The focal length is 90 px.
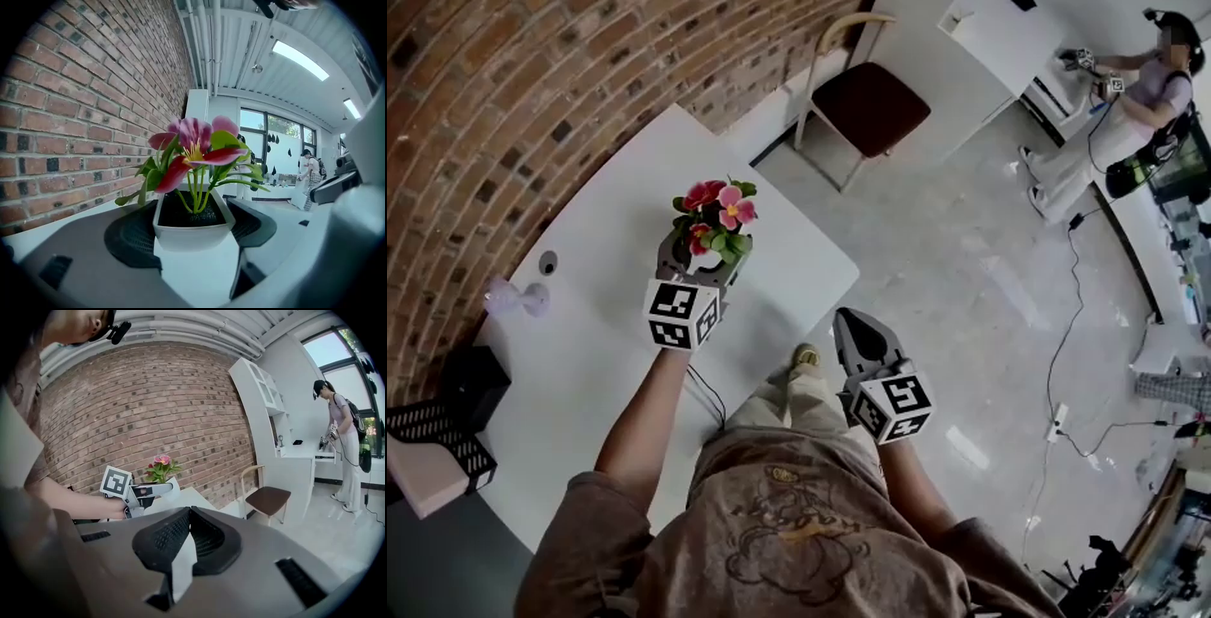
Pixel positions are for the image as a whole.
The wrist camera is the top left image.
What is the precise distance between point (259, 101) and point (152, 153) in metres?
3.019

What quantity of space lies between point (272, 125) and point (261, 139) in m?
0.690

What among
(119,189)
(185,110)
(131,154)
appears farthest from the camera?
(185,110)

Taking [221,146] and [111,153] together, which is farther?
[111,153]

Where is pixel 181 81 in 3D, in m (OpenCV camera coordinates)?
(-0.141, -0.925, 0.961)

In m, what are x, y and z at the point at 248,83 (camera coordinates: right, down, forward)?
(1.414, -1.819, 1.742)

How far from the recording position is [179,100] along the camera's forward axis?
1011 mm

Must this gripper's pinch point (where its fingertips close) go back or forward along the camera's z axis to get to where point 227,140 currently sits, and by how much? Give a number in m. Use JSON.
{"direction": "back", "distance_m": 0.025}

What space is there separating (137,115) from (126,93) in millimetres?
137

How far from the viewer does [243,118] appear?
239.5cm

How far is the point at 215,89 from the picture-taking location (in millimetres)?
1797

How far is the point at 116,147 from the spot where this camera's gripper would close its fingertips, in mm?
445

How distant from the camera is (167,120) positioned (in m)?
0.810

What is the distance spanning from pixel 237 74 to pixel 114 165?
2667 millimetres

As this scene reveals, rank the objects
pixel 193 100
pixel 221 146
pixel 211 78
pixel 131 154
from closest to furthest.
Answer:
pixel 221 146, pixel 131 154, pixel 193 100, pixel 211 78

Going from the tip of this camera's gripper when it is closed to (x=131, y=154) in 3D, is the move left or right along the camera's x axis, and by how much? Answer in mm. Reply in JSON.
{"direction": "left", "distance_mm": 350}

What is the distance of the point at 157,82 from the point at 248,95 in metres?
2.577

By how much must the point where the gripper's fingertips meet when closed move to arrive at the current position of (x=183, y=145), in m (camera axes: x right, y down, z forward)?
(-0.017, -0.063, -0.022)

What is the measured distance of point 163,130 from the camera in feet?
2.586

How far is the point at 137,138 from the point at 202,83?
1.933 meters

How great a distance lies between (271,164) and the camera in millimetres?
2203

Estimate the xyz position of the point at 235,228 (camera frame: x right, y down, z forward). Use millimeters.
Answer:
(43, 74, 72)

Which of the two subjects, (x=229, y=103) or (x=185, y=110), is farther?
(x=229, y=103)

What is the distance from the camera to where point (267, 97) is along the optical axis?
76.40 inches

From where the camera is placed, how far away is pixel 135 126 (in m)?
0.461

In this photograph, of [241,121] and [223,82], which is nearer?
[223,82]

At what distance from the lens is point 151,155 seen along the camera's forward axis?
2.157 ft
